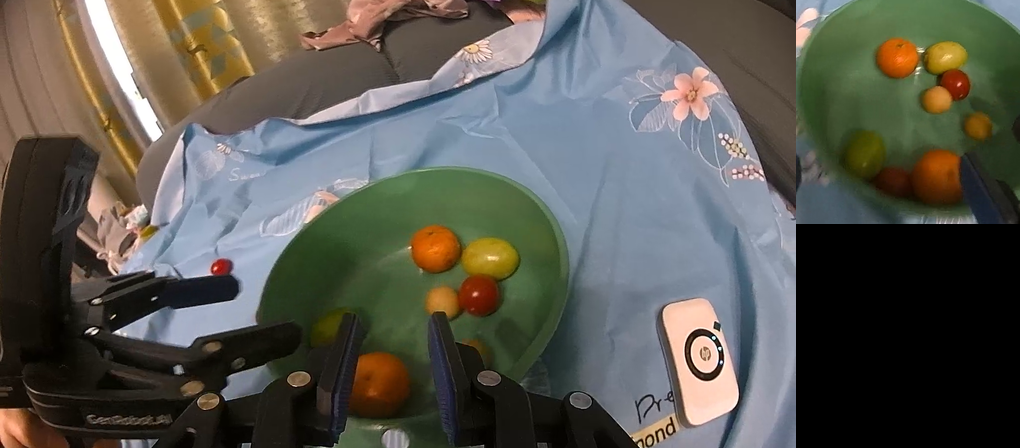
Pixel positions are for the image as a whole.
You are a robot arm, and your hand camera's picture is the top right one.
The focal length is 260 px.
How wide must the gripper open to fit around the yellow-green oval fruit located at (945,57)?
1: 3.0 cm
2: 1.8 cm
1
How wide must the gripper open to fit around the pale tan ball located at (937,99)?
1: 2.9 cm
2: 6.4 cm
1
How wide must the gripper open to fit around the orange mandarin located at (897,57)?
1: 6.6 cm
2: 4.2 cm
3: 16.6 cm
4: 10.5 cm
2
